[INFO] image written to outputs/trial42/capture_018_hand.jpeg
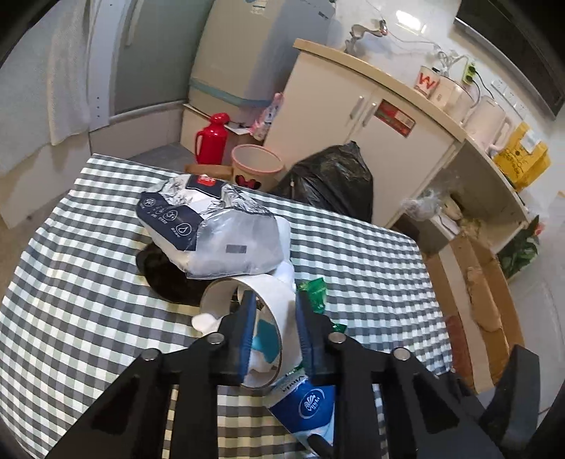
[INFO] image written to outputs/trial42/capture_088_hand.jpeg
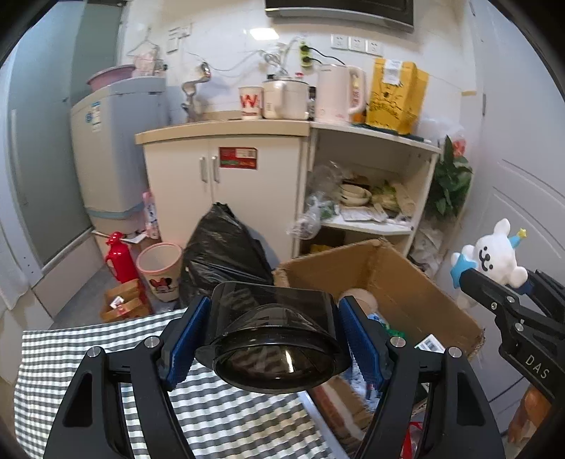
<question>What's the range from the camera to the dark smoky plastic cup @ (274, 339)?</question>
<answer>I'd say 8.0 centimeters.</answer>
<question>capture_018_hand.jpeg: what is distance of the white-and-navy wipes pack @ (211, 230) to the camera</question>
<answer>The white-and-navy wipes pack @ (211, 230) sits about 11.7 centimeters away.</answer>
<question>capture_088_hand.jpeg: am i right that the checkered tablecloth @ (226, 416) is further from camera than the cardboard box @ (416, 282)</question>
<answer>No</answer>
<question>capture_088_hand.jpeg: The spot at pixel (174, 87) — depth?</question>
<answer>The camera is 93.7 centimeters from the spot at pixel (174, 87).</answer>
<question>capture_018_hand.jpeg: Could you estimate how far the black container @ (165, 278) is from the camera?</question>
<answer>Looks like 16.4 centimeters.</answer>
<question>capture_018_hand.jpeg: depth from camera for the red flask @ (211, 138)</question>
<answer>83.2 centimeters, roughly.</answer>
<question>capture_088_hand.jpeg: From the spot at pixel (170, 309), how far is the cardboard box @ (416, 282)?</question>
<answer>I get 100.9 centimeters.</answer>
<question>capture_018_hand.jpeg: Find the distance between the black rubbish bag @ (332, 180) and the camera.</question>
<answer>Depth: 74.3 centimeters.</answer>
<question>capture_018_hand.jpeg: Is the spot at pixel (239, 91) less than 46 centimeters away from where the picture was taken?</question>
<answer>No</answer>
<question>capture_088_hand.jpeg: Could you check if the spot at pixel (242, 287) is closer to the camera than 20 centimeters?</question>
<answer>Yes</answer>
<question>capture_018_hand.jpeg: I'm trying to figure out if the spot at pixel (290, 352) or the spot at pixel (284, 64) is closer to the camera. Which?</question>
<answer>The spot at pixel (290, 352), I think.</answer>
